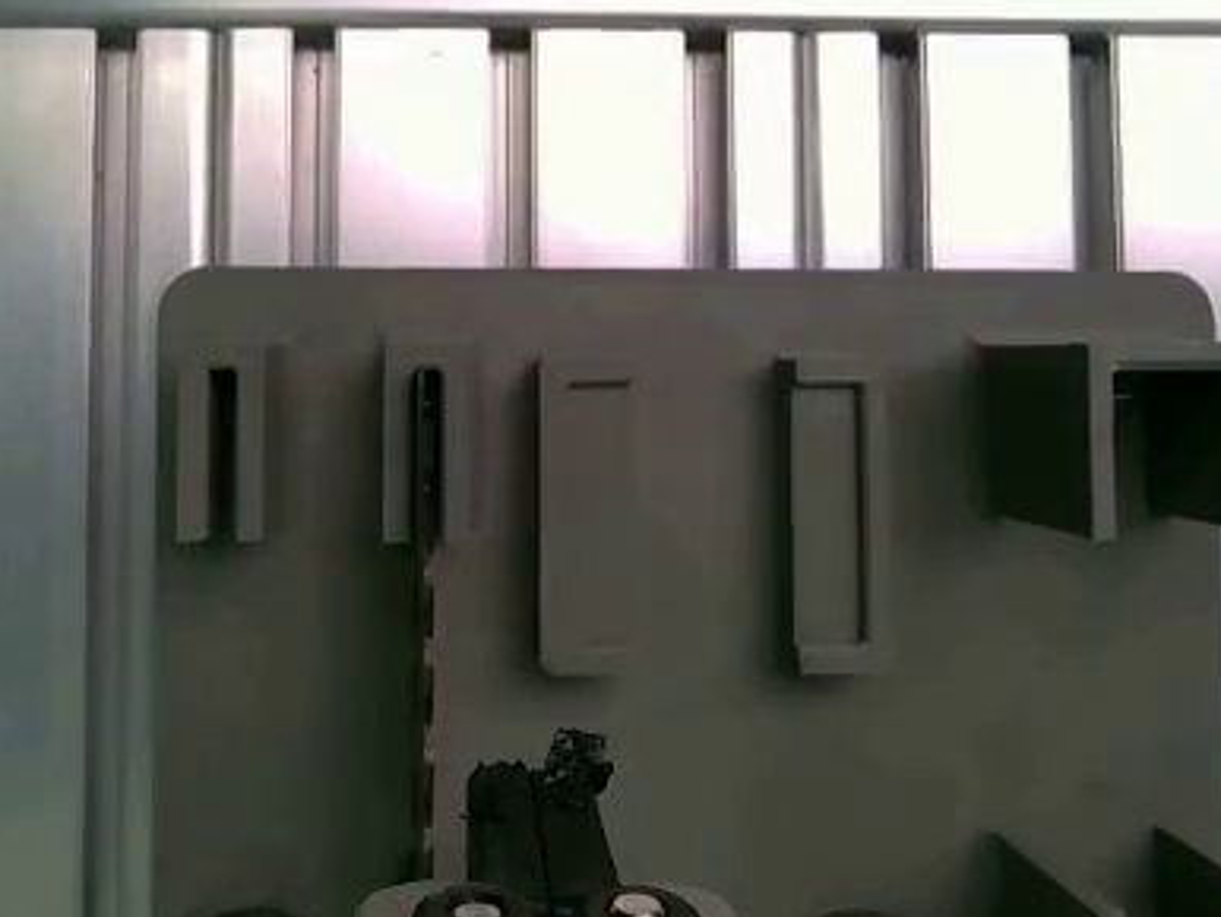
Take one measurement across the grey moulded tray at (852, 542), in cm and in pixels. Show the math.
Physical size ≈ 20.6 cm
Edges: (158, 638), (1218, 652)
Size in the image = √((1218 − 158)² + (652 − 638)²) = 1060 px
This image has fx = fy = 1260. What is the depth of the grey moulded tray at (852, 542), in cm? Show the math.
Distance from the camera = focal length × physical size / size in the image = 1260 × 20.6 / 1060 = 24.5 cm
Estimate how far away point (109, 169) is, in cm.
25.1
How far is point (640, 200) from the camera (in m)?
0.251
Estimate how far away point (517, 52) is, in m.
0.258
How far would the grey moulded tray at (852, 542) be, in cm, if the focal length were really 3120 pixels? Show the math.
Distance from the camera = focal length × physical size / size in the image = 3120 × 20.6 / 1060 = 60.6 cm
